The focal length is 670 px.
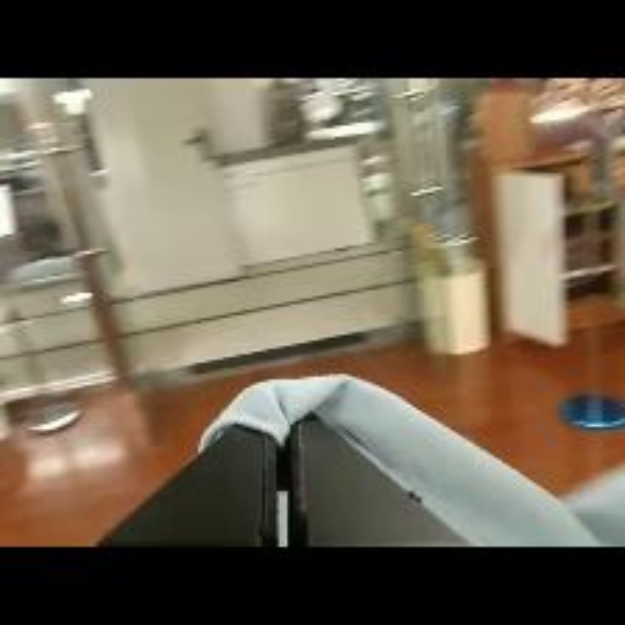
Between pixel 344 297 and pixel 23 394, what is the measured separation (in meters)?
1.183

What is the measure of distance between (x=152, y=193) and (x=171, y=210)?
0.079 meters

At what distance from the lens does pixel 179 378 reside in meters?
2.406

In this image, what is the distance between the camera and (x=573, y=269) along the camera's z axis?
219.1cm

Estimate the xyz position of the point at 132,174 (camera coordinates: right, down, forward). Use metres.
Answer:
(-0.482, -0.453, 2.040)

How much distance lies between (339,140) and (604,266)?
95.6 cm

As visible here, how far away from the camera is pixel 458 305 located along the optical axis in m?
2.247

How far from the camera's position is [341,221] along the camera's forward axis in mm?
2198

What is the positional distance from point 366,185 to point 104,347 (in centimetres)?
104.8

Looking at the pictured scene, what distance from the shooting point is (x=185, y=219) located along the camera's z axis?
2.127 meters

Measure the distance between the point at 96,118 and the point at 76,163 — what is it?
0.483 ft

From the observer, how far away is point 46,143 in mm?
1975

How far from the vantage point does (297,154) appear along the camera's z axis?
2.080 metres

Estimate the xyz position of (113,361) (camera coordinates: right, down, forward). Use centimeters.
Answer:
(-62.4, 13.4, 235.1)

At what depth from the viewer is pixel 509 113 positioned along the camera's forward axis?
2080 mm

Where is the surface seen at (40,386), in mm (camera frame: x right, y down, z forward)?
(-882, 223, 2360)

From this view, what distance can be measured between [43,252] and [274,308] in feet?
2.557

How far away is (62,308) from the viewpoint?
7.364ft
